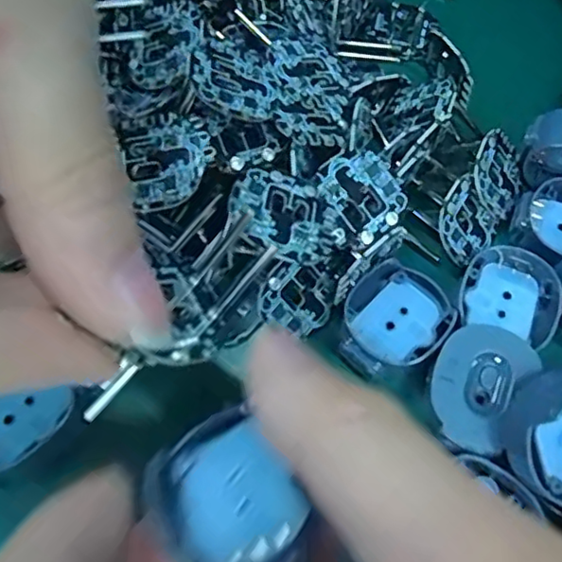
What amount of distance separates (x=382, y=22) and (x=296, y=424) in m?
0.156

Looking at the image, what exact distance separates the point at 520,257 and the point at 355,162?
5.1cm

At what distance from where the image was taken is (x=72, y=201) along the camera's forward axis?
0.296 ft

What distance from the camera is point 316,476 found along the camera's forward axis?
8.4 cm

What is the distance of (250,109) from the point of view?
0.143m

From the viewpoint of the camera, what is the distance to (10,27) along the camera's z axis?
0.083 metres

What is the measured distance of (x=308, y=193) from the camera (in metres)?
0.137

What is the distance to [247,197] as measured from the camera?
0.129 meters

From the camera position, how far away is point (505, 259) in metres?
0.158

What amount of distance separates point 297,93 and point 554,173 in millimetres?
80

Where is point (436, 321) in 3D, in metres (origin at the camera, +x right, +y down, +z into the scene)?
(0.039, 0.010, 0.153)

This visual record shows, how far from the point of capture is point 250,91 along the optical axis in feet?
0.480

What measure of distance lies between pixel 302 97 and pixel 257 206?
4.1cm

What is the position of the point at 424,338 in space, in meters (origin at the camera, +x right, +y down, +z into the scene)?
(0.035, 0.014, 0.152)

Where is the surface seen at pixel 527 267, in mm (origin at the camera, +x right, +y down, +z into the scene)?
(64, -4, 157)

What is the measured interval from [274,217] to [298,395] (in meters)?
0.048

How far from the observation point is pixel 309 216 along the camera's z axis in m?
0.134
